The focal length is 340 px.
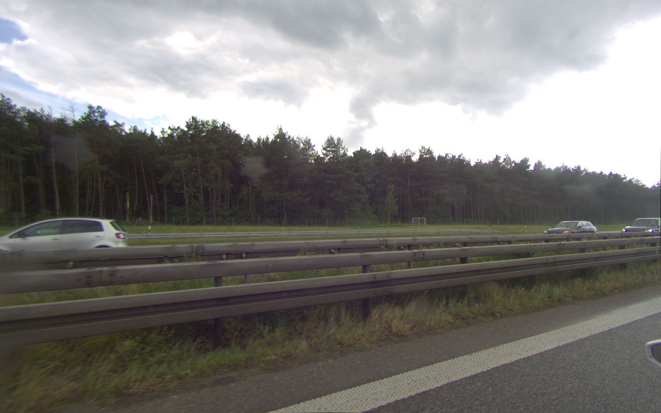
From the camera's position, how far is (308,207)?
175ft

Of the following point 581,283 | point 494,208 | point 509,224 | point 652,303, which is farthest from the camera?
point 494,208

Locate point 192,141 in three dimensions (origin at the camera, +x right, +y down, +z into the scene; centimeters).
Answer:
(-1787, -820, 4310)

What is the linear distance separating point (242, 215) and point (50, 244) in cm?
4681

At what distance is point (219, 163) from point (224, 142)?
11.1 feet

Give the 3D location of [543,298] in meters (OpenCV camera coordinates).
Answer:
(3.47, 1.42, 5.60)

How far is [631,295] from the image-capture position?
6026 millimetres

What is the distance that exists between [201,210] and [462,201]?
53.7 m

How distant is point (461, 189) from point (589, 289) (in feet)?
214

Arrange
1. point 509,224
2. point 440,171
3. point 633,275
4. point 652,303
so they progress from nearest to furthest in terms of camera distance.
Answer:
point 652,303
point 633,275
point 509,224
point 440,171

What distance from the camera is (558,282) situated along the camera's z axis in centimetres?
621

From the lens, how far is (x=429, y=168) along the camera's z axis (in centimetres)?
6675

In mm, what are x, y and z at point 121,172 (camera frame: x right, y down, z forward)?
(-28420, -4639, 45501)

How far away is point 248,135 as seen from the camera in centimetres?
5900

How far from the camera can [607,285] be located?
22.2 ft

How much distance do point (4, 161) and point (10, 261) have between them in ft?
8.56

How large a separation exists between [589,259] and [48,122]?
53.0 meters

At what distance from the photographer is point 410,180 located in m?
65.1

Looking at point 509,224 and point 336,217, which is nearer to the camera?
point 336,217

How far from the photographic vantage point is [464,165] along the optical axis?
69107mm

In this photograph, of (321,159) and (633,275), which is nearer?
(633,275)

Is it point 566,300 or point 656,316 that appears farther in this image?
point 566,300

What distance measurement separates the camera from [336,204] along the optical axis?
183ft
